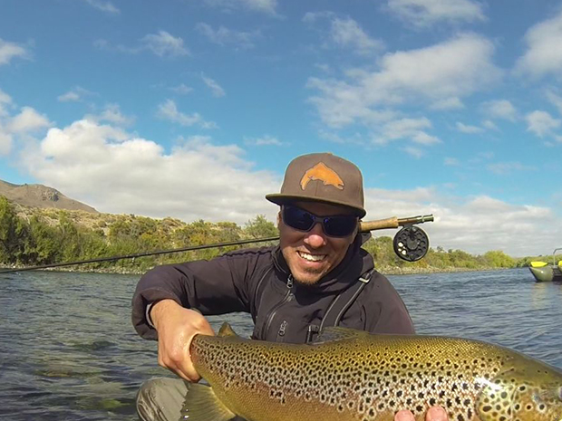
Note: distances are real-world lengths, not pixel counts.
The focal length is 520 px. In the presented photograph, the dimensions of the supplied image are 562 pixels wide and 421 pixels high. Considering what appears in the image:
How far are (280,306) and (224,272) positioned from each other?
0.63 metres

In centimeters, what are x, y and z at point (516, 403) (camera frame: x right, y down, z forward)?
(115, 95, 248)

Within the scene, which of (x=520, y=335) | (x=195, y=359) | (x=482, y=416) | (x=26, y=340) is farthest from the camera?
(x=520, y=335)

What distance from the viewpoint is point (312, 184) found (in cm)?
355

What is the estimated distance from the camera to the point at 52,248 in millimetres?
42878

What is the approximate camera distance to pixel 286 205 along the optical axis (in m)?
3.69

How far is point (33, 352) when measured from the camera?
8.41 meters

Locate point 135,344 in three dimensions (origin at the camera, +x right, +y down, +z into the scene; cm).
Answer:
(-279, 259, 998)

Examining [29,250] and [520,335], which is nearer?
[520,335]

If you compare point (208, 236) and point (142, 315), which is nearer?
point (142, 315)

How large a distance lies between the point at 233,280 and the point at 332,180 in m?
1.28

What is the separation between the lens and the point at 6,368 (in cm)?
718

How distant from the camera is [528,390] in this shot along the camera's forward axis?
2.49 meters

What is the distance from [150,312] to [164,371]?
4.43m

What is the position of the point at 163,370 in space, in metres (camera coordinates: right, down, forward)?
(-1.74, 2.40, 7.72)

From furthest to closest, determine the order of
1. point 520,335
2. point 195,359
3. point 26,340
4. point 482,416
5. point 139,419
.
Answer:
point 520,335
point 26,340
point 139,419
point 195,359
point 482,416

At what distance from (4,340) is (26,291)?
1121cm

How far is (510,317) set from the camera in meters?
16.6

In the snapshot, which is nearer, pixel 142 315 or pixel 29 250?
pixel 142 315

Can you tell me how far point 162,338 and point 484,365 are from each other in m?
1.97

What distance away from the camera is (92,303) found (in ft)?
55.0

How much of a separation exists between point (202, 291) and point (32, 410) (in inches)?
104

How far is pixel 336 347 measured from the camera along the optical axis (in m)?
2.98
